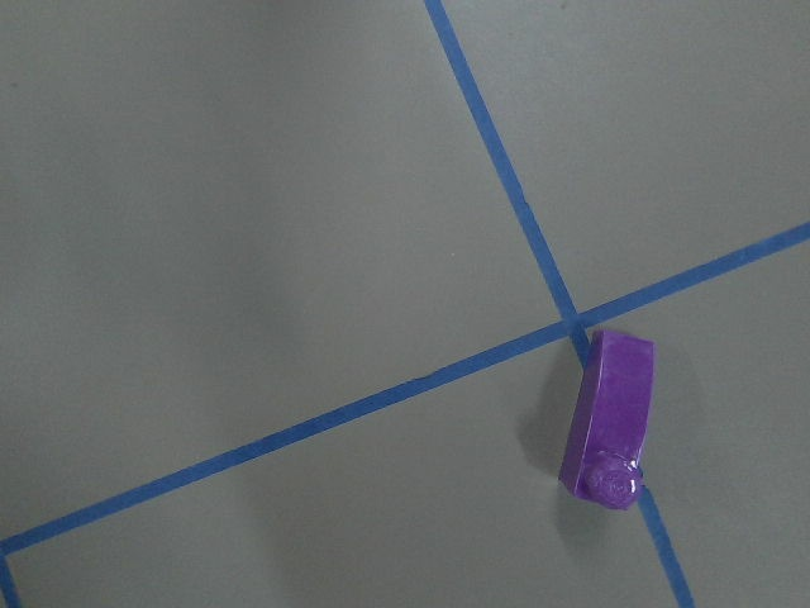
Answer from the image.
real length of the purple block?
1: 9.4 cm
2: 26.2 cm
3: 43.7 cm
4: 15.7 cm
1

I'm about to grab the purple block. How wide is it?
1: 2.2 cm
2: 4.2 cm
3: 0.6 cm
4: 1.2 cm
2

